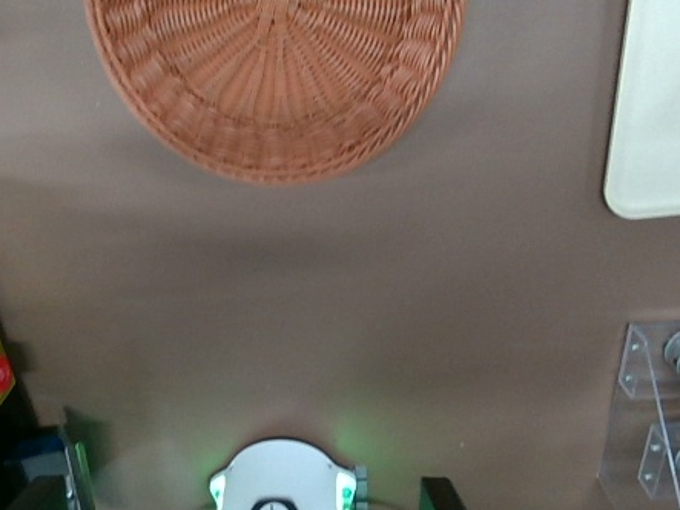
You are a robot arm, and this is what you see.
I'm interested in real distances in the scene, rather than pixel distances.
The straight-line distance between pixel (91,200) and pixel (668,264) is fifty-nine centimetres.
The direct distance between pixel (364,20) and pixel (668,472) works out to sixty-four centimetres.
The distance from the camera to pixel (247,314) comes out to sixty-five centimetres.
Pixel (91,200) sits fifty-nine centimetres from the camera.
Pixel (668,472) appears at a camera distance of seventy-five centimetres.
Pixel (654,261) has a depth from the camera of sixty-three centimetres.
